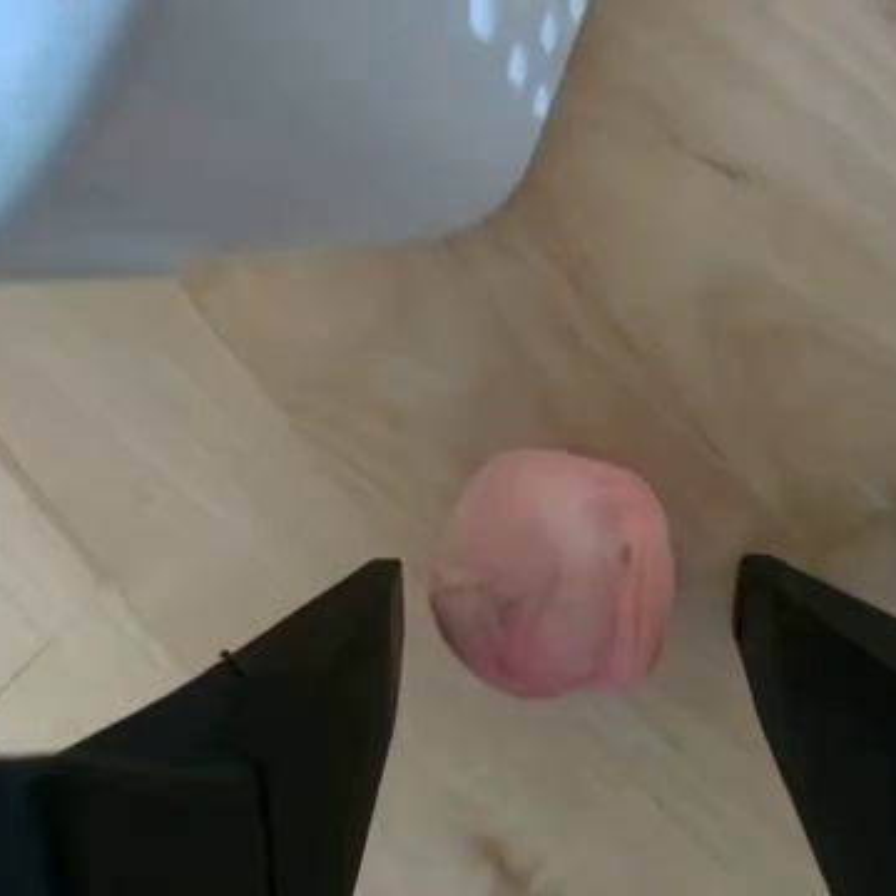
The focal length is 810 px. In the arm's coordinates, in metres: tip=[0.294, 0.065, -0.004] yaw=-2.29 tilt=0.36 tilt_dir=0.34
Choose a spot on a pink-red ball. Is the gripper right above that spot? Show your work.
Pink-red ball: pixel (551, 593)
Where the gripper would land: (568, 589)
Error right in the picture ≈ 0.000 m
Error up in the picture ≈ 0.004 m
Picture right, in the arm's axes = (cos(yaw), sin(yaw)) = (cos(-2.29), sin(-2.29)) = (-0.659, -0.752)
Picture up, in the arm's axes = (-sin(yaw), cos(yaw)) = (0.752, -0.659)
Move = error right * picture right + error up * picture up = 0.000 * (-0.659, -0.752) + 0.004 * (0.752, -0.659) = (0.003, -0.003) m
Target = tip + move = (0.294, 0.065) + (0.003, -0.003) = (0.297, 0.062) m
Length of the move = sqrt(0.003^2 + (-0.003)^2) = 0.004 m
Lined up (within 0.02 m)? 0.004 < 0.02, so yes
